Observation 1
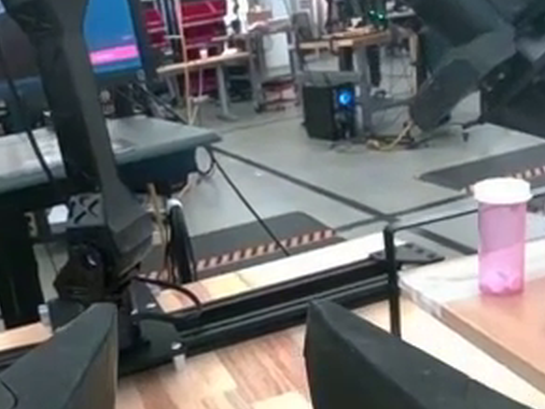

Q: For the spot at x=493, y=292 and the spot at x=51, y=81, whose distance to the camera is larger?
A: the spot at x=51, y=81
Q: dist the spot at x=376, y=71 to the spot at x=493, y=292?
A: 502.9 cm
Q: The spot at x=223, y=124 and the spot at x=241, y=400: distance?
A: 533.8 cm
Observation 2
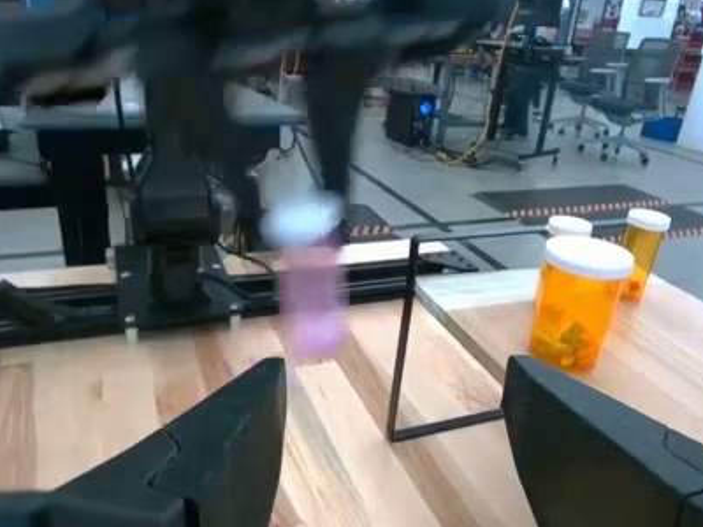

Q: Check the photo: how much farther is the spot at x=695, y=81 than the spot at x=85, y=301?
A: 462.2 cm
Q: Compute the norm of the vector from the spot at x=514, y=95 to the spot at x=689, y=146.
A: 190.8 cm
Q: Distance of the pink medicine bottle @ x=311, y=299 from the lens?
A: 22.0 cm
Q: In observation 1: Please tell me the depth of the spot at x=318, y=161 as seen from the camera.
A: 482.9 cm
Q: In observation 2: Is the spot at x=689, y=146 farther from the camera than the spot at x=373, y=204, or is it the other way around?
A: the spot at x=689, y=146
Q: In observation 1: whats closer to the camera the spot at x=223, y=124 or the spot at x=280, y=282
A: the spot at x=280, y=282
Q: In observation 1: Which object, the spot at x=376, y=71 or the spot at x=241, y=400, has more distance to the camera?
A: the spot at x=376, y=71
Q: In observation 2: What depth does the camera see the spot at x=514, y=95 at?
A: 492.0 cm
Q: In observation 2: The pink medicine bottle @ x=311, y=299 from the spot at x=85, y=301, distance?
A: 48.7 cm
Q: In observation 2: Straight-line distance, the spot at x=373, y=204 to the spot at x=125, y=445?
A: 330.2 cm
